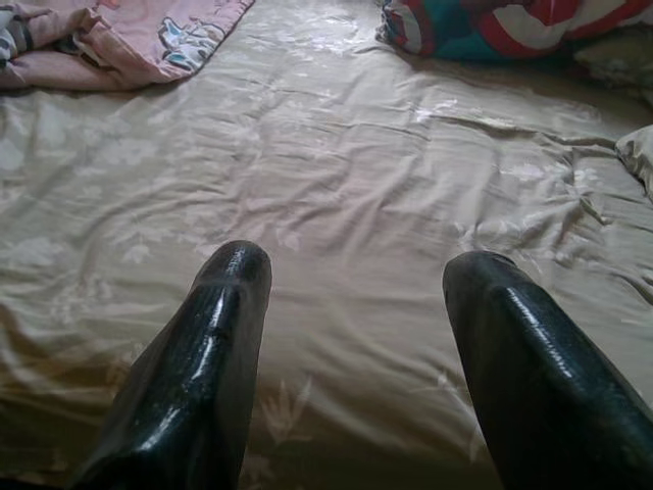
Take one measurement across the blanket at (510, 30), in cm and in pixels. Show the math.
Actual span ~ 48.8 cm
Endpoints: (385, 30), (608, 30)
Span in the image = 608 - 385 = 223 px
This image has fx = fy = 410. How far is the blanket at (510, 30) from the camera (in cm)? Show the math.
Distance from the camera = focal length * actual span / span in the image = 410 * 48.8 / 223 = 89.7 cm
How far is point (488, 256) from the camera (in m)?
0.09
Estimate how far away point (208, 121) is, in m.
0.66
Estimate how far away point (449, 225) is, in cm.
57.8
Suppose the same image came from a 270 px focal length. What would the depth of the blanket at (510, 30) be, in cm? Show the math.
Distance from the camera = focal length * actual span / span in the image = 270 * 48.8 / 223 = 59.1 cm
